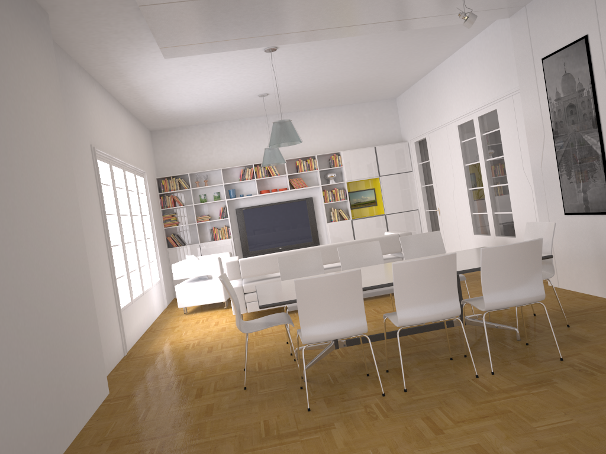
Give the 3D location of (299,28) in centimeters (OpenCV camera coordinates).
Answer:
(-4, -202, 565)

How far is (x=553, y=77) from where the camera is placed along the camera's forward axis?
572cm

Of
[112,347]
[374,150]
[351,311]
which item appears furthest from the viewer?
[374,150]

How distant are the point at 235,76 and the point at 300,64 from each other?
99 cm

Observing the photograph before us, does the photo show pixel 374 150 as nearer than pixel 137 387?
No

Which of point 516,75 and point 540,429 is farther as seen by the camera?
point 516,75

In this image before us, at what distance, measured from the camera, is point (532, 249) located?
12.5ft

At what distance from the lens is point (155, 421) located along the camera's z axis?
392cm

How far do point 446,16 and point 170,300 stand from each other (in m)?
7.08

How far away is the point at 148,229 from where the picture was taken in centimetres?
932

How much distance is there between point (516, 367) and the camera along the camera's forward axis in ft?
12.7

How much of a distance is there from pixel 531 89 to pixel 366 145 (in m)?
5.52

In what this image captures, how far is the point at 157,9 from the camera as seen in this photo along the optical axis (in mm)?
4603

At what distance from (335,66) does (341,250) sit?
11.9 ft

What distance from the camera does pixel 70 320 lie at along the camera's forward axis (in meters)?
4.10

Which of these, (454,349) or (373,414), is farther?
(454,349)

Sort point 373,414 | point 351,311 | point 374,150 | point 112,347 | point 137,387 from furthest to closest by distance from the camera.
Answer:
point 374,150
point 112,347
point 137,387
point 351,311
point 373,414

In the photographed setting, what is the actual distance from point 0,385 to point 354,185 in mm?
9139

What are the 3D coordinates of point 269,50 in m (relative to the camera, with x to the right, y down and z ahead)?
(-0.43, -2.13, 6.75)

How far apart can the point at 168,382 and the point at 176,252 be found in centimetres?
606

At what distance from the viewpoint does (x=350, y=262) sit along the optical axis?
18.6ft

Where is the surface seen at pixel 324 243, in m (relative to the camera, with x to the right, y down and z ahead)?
(0.45, 0.60, 11.35)

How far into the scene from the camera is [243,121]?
1126 centimetres
